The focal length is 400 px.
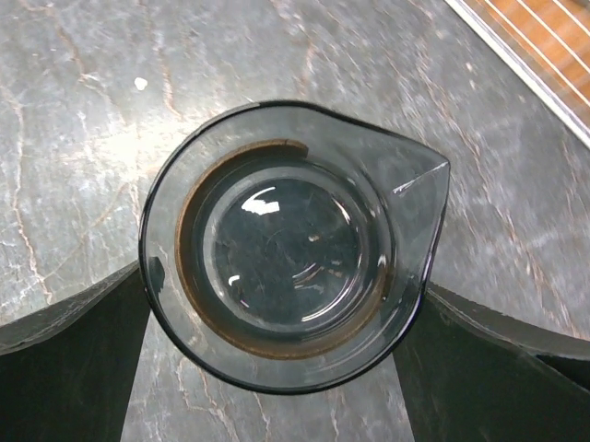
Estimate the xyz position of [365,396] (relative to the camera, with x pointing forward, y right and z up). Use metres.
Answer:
(0.219, 0.038, -0.096)

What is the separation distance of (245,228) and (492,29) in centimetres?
20.9

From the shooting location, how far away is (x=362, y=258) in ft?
0.357

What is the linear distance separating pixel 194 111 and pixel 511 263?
200 mm

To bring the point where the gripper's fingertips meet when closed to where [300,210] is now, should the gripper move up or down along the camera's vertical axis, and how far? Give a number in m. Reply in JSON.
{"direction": "up", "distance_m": 0.021}

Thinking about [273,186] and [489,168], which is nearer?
[273,186]

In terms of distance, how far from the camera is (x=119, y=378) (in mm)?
113

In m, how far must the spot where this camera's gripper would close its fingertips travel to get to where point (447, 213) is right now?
0.128

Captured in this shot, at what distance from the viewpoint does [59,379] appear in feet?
0.263

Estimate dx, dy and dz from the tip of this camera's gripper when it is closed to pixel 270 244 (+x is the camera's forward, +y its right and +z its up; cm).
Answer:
(-3.9, 0.5, 1.1)

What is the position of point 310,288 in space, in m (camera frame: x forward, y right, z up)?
(0.109, 0.004, -0.019)

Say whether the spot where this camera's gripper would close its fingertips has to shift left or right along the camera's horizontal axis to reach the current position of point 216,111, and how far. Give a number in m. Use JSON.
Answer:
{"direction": "left", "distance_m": 0.035}

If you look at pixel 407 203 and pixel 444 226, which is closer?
pixel 407 203

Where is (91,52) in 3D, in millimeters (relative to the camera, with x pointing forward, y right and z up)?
(234, -124, 103)

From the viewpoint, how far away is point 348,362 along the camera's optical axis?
0.340ft

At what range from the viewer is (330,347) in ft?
0.345

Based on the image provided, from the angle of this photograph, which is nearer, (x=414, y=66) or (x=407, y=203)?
(x=407, y=203)

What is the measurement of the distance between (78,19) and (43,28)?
0.074ft

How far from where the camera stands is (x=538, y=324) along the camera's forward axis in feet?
0.738

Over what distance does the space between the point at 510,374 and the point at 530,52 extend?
22.0cm

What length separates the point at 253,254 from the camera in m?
0.110

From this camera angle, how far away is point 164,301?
4.14 inches

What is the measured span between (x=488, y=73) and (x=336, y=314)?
0.198 m

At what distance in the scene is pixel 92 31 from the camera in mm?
235

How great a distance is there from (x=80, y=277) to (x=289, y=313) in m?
0.167
